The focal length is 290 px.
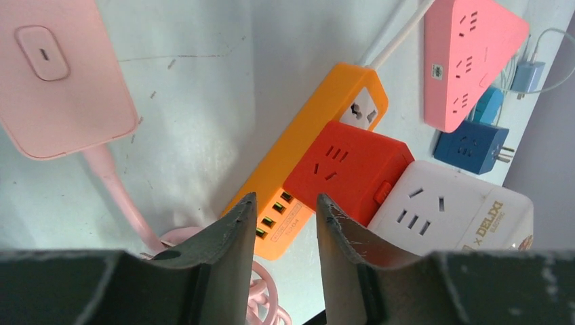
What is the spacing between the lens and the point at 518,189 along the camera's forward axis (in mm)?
715

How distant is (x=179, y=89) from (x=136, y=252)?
0.107 m

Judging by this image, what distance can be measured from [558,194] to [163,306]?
87.7cm

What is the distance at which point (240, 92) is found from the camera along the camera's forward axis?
0.188 m

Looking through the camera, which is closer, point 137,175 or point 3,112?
point 3,112

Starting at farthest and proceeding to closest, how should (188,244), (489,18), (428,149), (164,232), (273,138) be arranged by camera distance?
(428,149) → (489,18) → (273,138) → (164,232) → (188,244)

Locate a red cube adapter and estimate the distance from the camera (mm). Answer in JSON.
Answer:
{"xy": [346, 170], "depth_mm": 172}

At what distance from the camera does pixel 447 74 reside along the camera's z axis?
0.285 m

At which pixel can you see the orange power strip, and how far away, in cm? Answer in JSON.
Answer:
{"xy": [305, 135], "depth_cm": 21.0}

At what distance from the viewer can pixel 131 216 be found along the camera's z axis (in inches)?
6.01

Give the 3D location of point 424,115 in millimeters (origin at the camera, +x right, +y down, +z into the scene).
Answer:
(158, -56, 341)

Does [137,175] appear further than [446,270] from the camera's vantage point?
Yes

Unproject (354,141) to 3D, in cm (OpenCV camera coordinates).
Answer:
(4.0, -1.3, 17.9)

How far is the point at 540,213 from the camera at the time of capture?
0.691 m

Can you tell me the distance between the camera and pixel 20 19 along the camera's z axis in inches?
3.79

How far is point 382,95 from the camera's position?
228mm

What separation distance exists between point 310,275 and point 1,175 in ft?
0.890

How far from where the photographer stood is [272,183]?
204 millimetres

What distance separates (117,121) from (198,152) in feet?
0.210
